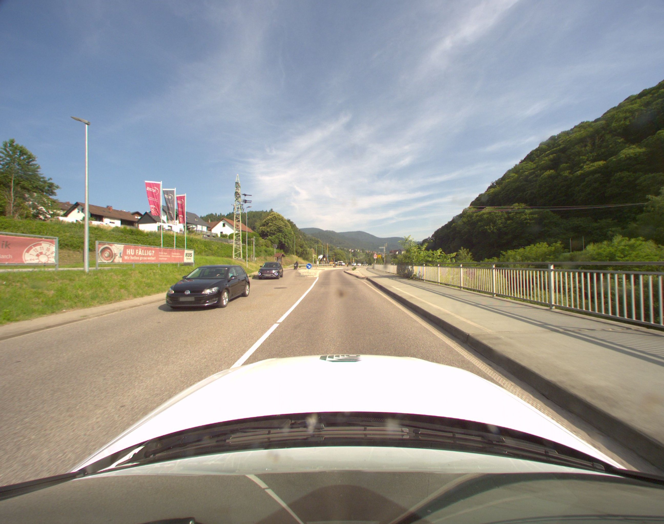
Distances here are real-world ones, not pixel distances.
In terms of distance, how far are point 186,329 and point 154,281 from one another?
8.65m

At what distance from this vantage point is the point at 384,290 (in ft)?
43.6

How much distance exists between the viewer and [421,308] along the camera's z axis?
720 centimetres

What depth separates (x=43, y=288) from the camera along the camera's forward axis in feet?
25.2

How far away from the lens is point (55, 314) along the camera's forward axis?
7.10 m

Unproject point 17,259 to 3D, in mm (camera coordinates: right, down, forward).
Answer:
(-10211, -27, 7941)

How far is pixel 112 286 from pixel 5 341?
5236 millimetres

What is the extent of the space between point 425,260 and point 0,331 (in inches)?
752

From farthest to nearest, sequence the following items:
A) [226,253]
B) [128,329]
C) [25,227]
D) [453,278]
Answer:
[226,253], [25,227], [453,278], [128,329]

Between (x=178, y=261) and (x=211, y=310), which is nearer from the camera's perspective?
(x=211, y=310)

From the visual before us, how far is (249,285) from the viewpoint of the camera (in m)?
11.5

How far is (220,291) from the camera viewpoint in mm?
8525

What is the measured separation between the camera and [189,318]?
686 cm

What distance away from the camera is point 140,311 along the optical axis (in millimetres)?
7886

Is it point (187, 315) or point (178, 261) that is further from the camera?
point (178, 261)

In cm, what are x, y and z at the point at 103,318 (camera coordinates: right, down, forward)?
(-652, 160, 696)

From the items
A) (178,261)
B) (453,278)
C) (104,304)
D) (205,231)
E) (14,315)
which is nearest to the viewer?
(14,315)

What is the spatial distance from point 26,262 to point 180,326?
7038 mm

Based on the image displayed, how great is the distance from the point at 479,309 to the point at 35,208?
53.9 metres

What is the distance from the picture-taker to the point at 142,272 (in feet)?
40.9

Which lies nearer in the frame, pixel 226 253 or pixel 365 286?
pixel 365 286

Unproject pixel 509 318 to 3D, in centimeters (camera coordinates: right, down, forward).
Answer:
(376, 126, 542)

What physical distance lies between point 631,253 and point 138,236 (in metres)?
71.0
